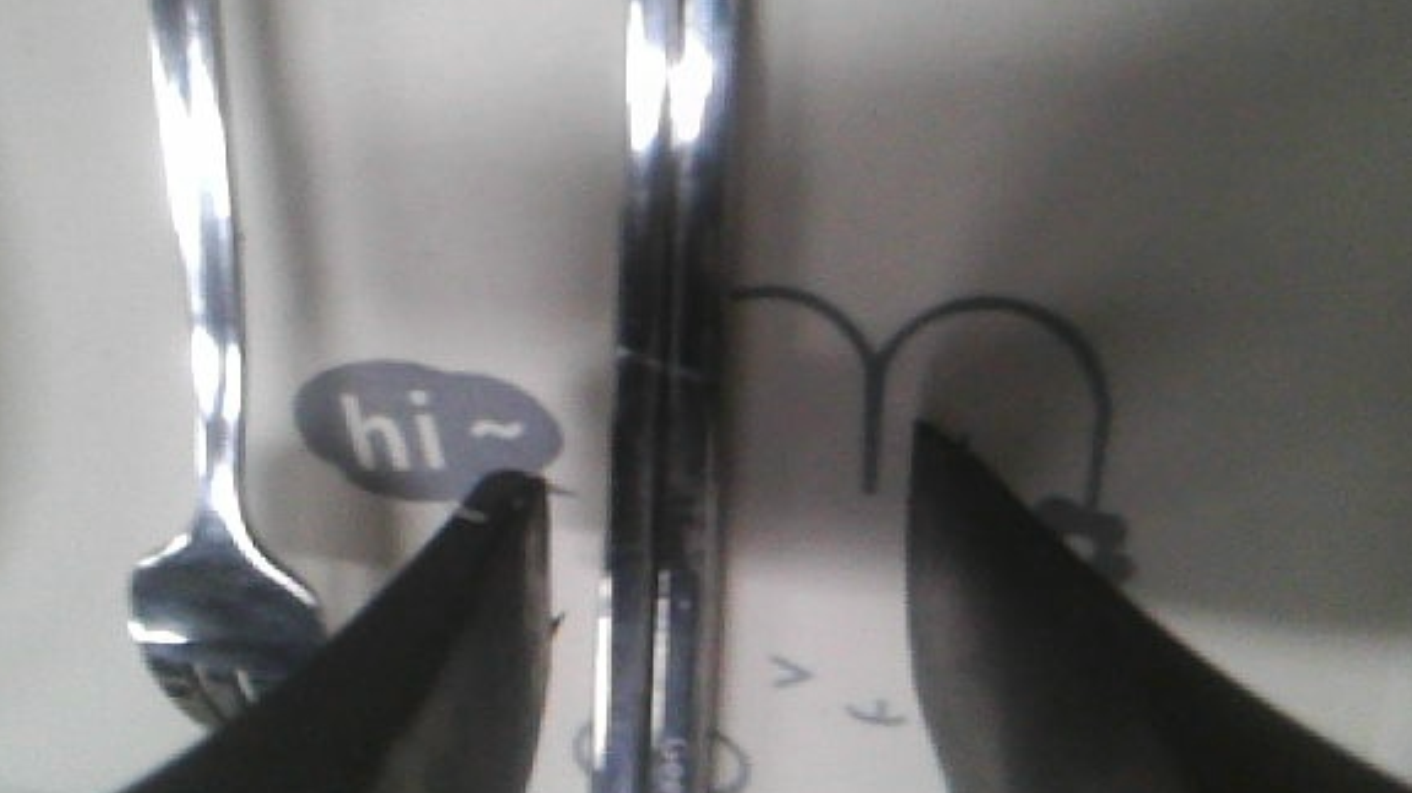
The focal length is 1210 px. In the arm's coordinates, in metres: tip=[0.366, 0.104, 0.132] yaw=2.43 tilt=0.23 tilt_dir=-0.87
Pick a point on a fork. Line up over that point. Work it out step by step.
Fork: pixel (224, 622)
Spot straight below the gripper: (771, 478)
Gap right in the picture ≈ -0.059 m
Gap up in the picture ≈ -0.015 m
Picture right, in the arm's axes = (cos(yaw), sin(yaw)) = (cos(2.43), sin(2.43)) = (-0.757, 0.653)
Picture up, in the arm's axes = (-sin(yaw), cos(yaw)) = (-0.653, -0.757)
Move = gap right * picture right + gap up * picture up = -0.059 * (-0.757, 0.653) + (-0.015) * (-0.653, -0.757) = (0.054, -0.027) m
Target = tip + move = (0.366, 0.104) + (0.054, -0.027) = (0.420, 0.077) m
Distance to move = sqrt(0.054^2 + (-0.027)^2) = 0.060 m
Lined up before the move (within 0.02 m)? 0.060 >= 0.02, so no
